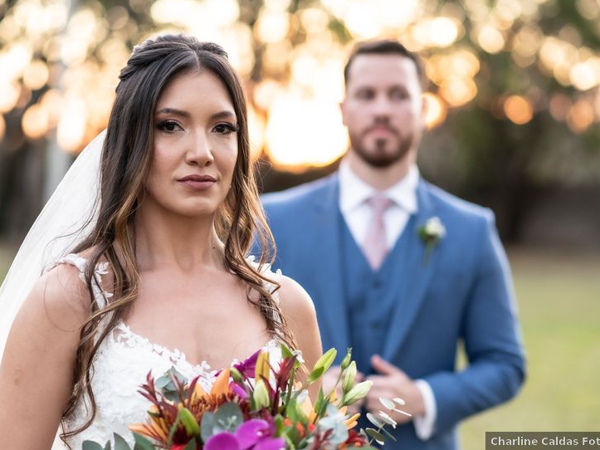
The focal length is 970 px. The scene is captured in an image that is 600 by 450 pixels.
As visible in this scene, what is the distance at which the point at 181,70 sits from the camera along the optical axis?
8.81 feet

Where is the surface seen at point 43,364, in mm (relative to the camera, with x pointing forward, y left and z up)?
(2471, 658, -359)

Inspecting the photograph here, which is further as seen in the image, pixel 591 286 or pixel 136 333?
pixel 591 286

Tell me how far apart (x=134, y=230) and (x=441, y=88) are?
21.3 meters

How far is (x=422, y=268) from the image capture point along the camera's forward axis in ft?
13.8

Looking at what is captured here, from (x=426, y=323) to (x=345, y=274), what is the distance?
402 mm

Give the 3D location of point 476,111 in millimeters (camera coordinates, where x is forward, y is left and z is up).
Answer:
(32421, -5866, 3762)

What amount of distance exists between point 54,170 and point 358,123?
9884mm

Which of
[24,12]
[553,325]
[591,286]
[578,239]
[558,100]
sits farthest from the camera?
[578,239]

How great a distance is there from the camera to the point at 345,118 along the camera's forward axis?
439cm

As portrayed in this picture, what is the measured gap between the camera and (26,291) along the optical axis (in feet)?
10.2

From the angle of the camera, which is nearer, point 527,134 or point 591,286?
point 591,286

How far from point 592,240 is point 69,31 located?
29.0m

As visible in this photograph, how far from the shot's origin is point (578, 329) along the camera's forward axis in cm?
1766

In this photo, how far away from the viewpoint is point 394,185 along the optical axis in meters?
4.39

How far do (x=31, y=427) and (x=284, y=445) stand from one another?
0.81m

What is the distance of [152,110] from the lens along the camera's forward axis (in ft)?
8.61

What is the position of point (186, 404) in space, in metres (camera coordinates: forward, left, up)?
(2.14, 0.25, -0.40)

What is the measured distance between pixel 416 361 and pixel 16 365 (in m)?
2.12

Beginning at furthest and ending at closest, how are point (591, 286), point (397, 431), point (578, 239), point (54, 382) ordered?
point (578, 239) → point (591, 286) → point (397, 431) → point (54, 382)

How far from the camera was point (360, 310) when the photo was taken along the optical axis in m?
4.14

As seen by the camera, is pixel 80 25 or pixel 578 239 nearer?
pixel 80 25

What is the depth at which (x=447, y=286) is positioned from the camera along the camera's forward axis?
13.7ft
